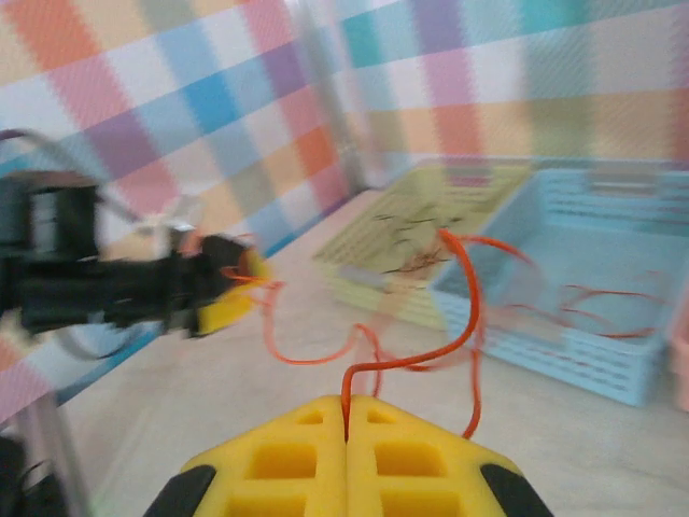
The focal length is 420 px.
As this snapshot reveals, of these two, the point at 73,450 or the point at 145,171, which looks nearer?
the point at 73,450

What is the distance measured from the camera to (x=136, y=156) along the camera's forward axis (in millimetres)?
701

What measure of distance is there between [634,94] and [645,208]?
0.14m

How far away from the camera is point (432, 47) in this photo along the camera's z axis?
0.68 meters

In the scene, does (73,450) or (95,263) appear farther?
(73,450)

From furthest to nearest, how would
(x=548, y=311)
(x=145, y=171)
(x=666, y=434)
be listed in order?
(x=145, y=171) > (x=548, y=311) > (x=666, y=434)

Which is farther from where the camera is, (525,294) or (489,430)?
(525,294)

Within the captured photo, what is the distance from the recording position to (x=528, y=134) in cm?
64.0

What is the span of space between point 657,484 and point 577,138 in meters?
0.45

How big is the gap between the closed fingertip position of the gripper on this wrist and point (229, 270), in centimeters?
29.9

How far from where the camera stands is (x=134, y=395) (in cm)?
61.1

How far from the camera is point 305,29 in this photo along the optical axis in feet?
2.71

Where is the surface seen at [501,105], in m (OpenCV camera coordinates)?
(0.248, -0.238, 0.645)

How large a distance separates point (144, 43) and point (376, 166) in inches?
19.58

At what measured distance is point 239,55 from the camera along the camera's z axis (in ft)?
2.54

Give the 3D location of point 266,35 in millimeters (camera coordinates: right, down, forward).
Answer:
(-139, -428, 799)

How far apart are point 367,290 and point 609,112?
38.9cm

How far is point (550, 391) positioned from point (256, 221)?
636 mm

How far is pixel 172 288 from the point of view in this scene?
361 mm

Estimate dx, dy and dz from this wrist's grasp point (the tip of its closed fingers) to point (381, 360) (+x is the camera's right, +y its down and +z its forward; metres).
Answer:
(0.049, 0.085, 0.416)

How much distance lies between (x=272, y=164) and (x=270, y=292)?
0.29m

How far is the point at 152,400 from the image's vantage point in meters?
0.59

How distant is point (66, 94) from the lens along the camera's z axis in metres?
0.62

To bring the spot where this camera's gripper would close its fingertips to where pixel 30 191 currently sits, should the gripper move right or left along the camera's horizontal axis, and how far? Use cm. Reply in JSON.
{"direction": "left", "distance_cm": 22.6}

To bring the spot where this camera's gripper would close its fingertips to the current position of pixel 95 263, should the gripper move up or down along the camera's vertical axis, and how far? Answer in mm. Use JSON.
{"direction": "up", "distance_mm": 32}

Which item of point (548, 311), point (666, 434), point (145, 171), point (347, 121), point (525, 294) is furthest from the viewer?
point (347, 121)

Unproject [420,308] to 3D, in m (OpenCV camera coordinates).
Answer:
(0.097, 0.058, 0.506)
